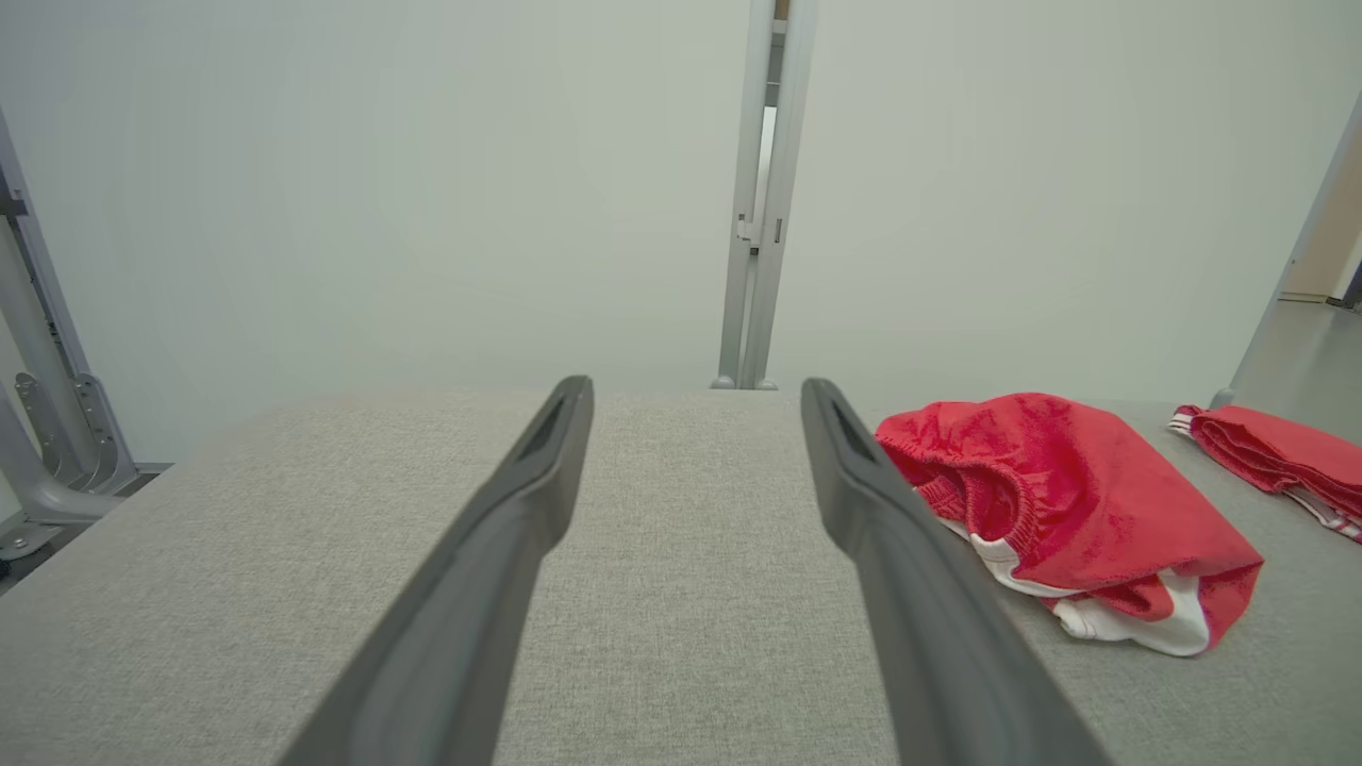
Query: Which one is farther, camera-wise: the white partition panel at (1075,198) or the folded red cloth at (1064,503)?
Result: the white partition panel
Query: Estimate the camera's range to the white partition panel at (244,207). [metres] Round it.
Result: approx. 0.71 metres
